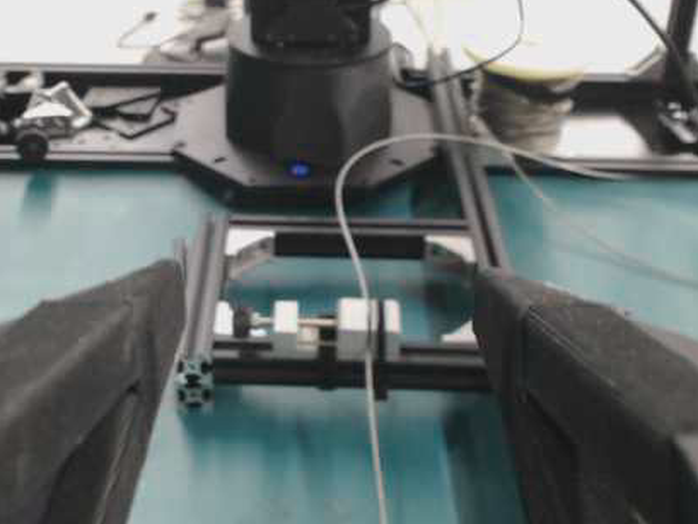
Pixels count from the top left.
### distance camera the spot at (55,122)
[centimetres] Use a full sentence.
The z-distance from the camera to the spot at (55,122) is 82.2 cm.

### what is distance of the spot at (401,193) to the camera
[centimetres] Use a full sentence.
As far as I can tell, the spot at (401,193) is 77.3 cm from the camera.

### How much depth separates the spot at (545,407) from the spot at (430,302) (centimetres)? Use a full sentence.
The additional distance from the camera to the spot at (430,302), beyond the spot at (545,407), is 52.2 cm.

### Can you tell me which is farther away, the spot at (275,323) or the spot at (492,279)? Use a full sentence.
Between the spot at (275,323) and the spot at (492,279), the more distant from the lens is the spot at (275,323).

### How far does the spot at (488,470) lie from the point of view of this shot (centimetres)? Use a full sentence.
The estimated depth of the spot at (488,470) from the camera is 54.2 cm.

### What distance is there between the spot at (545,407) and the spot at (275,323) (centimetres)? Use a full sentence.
The segment joining the spot at (545,407) and the spot at (275,323) has a length of 41.6 cm.

